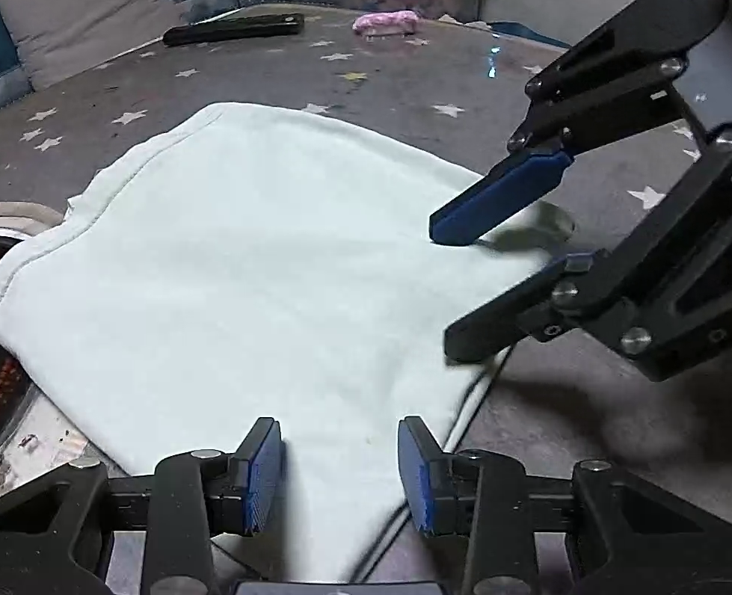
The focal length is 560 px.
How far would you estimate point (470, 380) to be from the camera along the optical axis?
0.606 ft

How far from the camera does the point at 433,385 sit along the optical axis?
0.600ft

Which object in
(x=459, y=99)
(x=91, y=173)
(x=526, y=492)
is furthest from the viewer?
(x=459, y=99)

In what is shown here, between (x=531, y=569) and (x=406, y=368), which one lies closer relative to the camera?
(x=531, y=569)

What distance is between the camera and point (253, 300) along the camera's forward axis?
8.15 inches

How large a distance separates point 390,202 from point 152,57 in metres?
0.46

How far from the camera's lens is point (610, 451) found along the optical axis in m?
0.17

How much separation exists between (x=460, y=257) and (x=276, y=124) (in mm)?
123

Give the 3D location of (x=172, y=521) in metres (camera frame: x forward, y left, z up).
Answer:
(0.076, 0.029, -0.034)

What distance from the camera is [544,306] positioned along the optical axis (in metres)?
0.15

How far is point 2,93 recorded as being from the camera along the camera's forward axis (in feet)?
4.75

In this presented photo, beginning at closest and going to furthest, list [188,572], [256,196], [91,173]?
[188,572] < [256,196] < [91,173]

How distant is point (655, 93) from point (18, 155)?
1.454 feet

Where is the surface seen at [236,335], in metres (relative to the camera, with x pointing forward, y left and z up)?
(0.197, 0.047, -0.014)

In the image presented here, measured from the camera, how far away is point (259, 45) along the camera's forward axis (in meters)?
0.53

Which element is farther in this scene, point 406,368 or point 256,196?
point 256,196

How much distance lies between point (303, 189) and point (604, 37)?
141 millimetres

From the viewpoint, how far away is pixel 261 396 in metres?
0.18

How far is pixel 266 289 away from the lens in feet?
0.69

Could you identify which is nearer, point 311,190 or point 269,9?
point 311,190

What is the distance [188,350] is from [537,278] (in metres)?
0.12

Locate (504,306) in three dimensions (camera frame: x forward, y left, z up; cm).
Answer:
(16.1, -4.1, -0.3)

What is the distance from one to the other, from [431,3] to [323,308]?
4.894 feet
